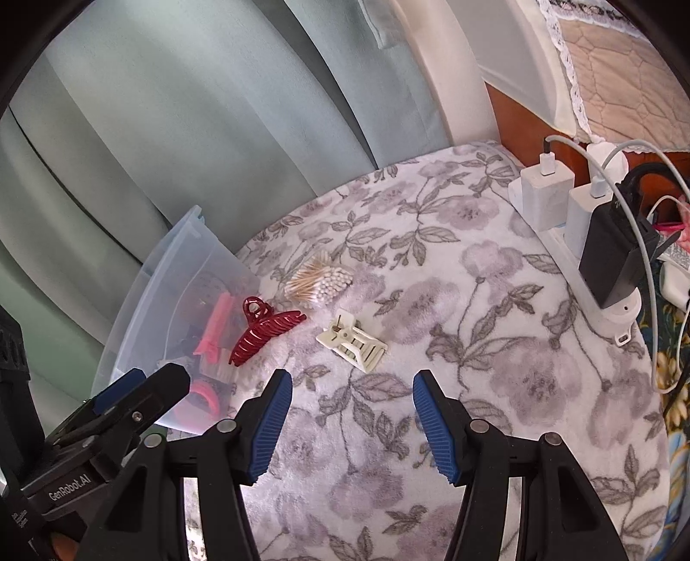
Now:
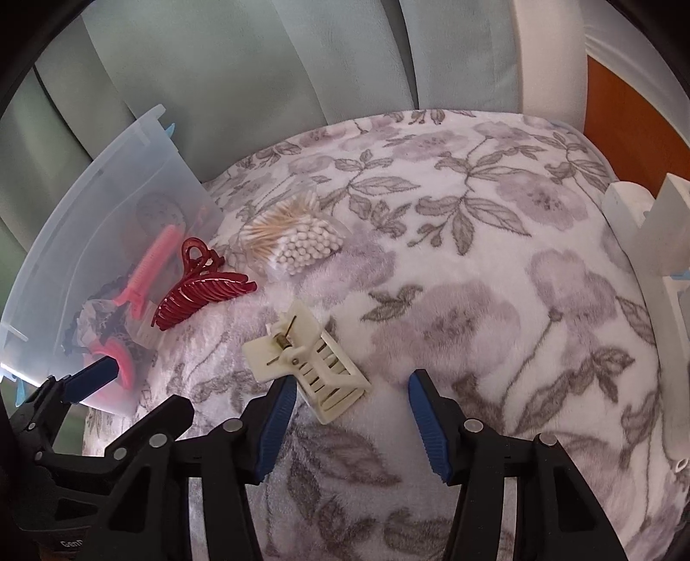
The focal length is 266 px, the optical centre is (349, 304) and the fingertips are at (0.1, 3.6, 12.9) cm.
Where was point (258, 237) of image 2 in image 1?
[298, 287]
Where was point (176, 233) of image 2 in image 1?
[230, 298]
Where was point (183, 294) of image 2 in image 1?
[254, 334]
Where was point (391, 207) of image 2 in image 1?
[375, 249]
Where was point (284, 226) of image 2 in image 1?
[315, 276]
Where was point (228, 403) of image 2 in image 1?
[304, 389]
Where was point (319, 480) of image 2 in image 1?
[372, 406]
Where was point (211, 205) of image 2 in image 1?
[249, 273]
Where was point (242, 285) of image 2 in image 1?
[297, 318]
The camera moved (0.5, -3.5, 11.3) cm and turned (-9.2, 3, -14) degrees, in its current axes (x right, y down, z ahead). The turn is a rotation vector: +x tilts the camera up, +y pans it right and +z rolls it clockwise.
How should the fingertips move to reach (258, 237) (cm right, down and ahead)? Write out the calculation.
Same point in image 1: (298, 287)
Lens distortion: too large to triangulate
Depth by eye ≈ 18.7 cm
Right of the camera ≈ -6.9 cm
Down from the camera ≈ -5.0 cm
From the fingertips = (right, down, depth) - fingertips = (-6.9, -5.0, 18.7) - (0.1, 3.6, 12.9) = (-7.0, -8.6, 5.8) cm
Between the fingers? no
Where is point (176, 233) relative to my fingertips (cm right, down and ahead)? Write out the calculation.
Same point in image 1: (230, 298)
Lens distortion: too large to triangulate
Depth by eye ≈ 22.5 cm
Right of the camera ≈ -17.9 cm
Down from the camera ≈ -7.3 cm
From the fingertips = (right, down, depth) - fingertips = (-17.9, -7.3, 22.5) - (0.1, 3.6, 12.9) = (-18.0, -10.9, 9.6) cm
Between the fingers? no
